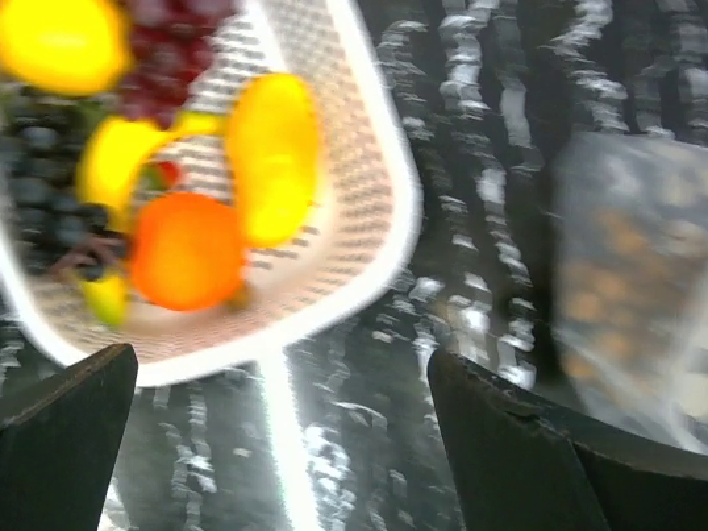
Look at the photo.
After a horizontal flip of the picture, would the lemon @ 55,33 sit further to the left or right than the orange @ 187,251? right
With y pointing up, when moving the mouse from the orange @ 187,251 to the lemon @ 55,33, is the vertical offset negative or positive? positive
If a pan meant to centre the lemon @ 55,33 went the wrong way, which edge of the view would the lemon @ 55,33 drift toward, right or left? left
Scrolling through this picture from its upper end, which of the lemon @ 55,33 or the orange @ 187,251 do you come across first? the lemon
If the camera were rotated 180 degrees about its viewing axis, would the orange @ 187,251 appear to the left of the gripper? no
